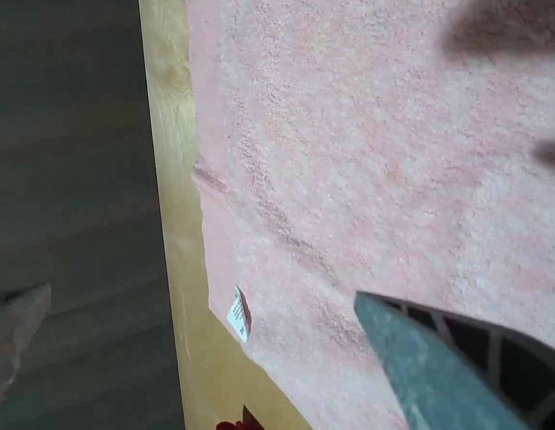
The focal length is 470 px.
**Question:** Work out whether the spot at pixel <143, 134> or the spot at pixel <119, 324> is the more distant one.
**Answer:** the spot at pixel <119, 324>

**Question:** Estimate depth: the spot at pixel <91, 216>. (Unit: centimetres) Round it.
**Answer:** 107 cm

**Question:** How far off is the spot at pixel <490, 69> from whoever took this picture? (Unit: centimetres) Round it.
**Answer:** 16 cm

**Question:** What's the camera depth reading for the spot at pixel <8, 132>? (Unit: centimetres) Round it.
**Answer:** 87 cm

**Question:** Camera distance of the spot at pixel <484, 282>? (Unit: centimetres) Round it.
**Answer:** 19 cm

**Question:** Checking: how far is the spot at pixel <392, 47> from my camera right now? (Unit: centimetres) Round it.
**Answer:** 19 cm

